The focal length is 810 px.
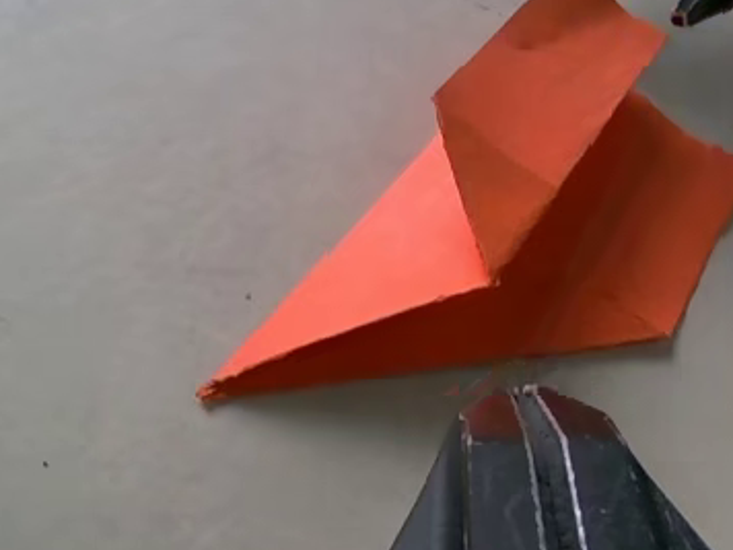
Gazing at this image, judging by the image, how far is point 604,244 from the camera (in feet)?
0.636

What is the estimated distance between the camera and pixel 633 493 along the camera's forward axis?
0.065m

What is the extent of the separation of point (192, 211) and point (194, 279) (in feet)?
0.060

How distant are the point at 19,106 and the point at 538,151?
0.115m

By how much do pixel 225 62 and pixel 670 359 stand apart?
0.130 m

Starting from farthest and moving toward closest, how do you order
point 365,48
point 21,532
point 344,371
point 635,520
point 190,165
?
point 365,48
point 190,165
point 344,371
point 21,532
point 635,520

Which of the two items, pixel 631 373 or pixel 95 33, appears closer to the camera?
pixel 631 373

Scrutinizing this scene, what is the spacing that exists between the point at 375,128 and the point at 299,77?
0.025m

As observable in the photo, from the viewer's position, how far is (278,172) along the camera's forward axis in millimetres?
191

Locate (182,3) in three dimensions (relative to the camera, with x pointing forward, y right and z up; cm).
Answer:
(22.4, -4.7, 7.0)

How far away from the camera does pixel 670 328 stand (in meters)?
0.181

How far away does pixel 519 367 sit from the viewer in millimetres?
167

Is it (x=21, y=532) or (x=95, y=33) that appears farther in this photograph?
(x=95, y=33)

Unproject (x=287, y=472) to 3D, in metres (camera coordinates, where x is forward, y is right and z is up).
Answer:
(0.145, -0.014, -0.035)

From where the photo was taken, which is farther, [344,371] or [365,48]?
[365,48]

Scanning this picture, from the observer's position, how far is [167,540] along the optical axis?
135mm

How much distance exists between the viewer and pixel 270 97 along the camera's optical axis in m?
0.207

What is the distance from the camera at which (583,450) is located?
0.069 meters

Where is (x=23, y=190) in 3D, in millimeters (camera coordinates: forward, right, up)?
(177, -70, 17)

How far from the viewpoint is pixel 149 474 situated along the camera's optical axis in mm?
141

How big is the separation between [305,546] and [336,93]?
11.8cm

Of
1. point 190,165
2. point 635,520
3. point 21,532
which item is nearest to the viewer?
point 635,520
